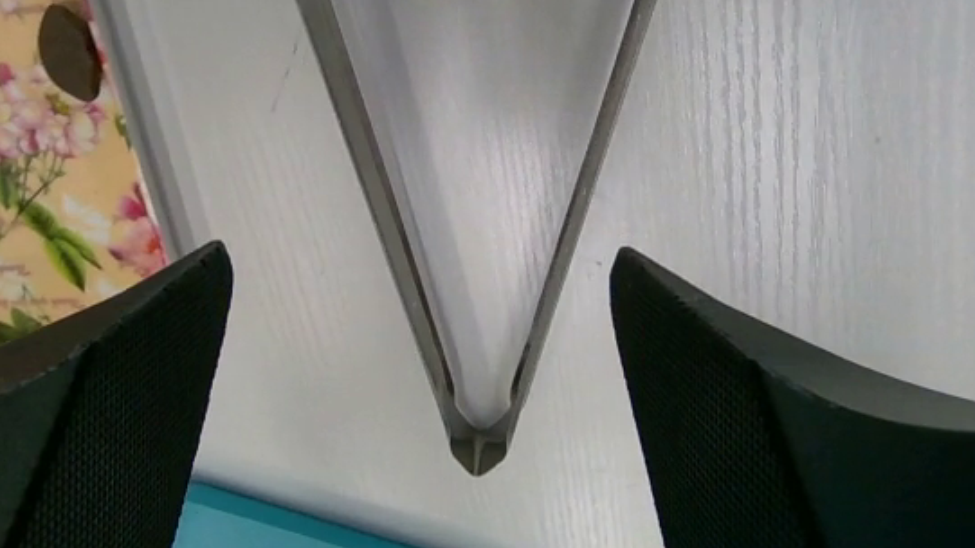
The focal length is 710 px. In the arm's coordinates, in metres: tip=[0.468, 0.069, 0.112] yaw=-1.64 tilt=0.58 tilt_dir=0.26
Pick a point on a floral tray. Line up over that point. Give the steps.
Floral tray: pixel (2, 217)
Spot straight below the gripper: (480, 144)
Gap right in the picture ≈ -0.193 m
Gap up in the picture ≈ -0.042 m
Picture right, in the arm's axes = (cos(yaw), sin(yaw)) = (cos(-1.64), sin(-1.64)) = (-0.069, -0.998)
Picture up, in the arm's axes = (-sin(yaw), cos(yaw)) = (0.998, -0.069)
Move = gap right × picture right + gap up × picture up = -0.193 × (-0.069, -0.998) + (-0.042) × (0.998, -0.069) = (-0.029, 0.196) m
New position = tip + move = (0.468, 0.069) + (-0.029, 0.196) = (0.439, 0.265) m
Length of the move = √((-0.029)² + 0.196²) = 0.198 m
Lined up to begin with (within 0.02 m)? 0.198 ≥ 0.02, so no
